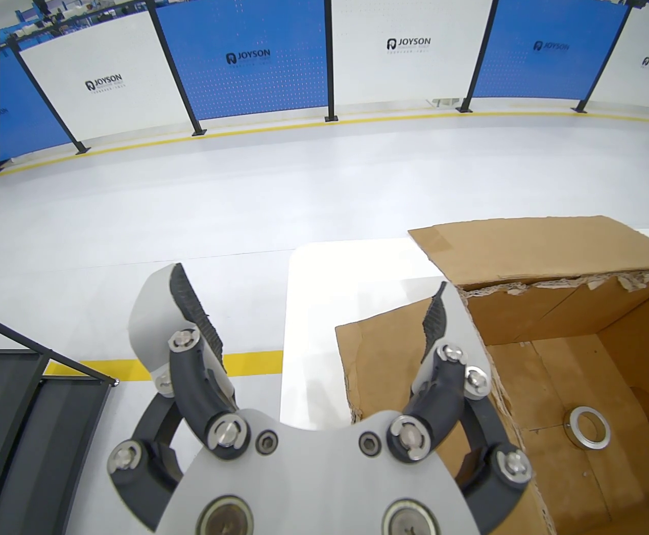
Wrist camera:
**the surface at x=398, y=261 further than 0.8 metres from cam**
no

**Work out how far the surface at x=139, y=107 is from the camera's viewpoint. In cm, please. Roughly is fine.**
229

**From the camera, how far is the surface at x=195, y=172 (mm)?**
2005

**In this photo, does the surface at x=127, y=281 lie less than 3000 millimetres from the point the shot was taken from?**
yes

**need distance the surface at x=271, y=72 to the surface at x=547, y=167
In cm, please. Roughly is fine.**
254

